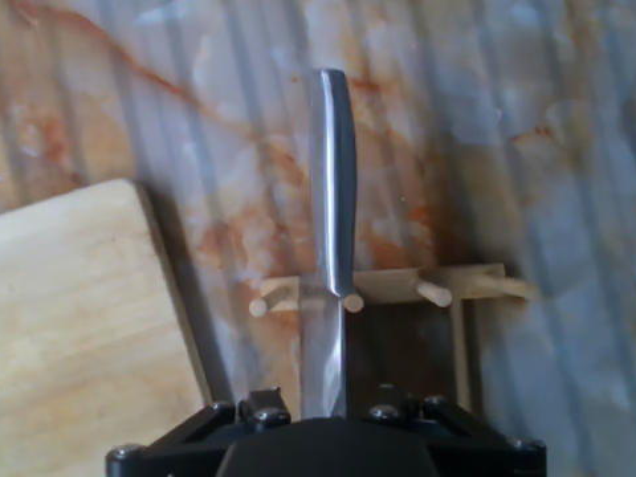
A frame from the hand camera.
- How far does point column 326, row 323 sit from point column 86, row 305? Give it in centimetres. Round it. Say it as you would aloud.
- Sixteen centimetres
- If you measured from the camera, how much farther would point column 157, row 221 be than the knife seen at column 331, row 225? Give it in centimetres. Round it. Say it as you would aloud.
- Ten centimetres
